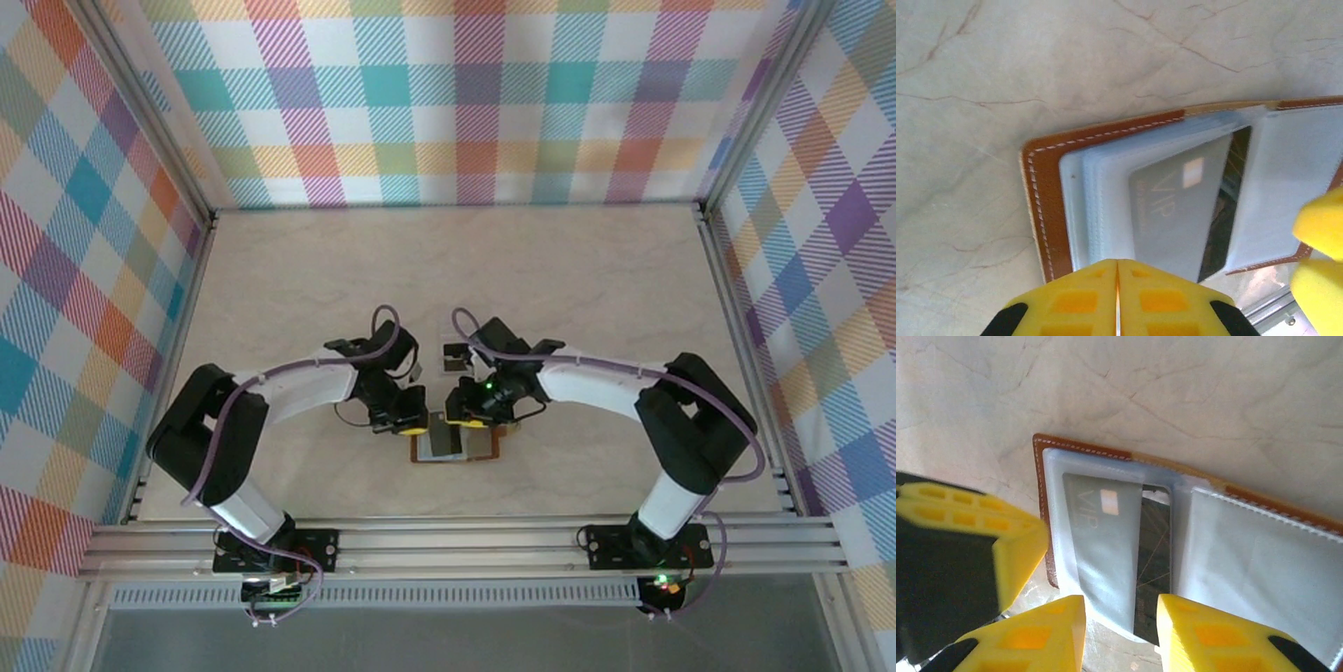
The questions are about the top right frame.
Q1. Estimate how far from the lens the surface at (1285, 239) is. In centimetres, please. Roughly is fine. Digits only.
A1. 15

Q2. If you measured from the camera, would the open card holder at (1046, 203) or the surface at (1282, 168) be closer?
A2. open card holder at (1046, 203)

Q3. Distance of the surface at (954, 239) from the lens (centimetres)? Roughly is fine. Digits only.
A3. 8

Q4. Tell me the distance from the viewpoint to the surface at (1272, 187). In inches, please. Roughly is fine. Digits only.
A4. 5

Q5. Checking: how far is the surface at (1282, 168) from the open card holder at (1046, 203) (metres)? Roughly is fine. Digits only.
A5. 0.10

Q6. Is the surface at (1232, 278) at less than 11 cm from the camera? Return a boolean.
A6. false

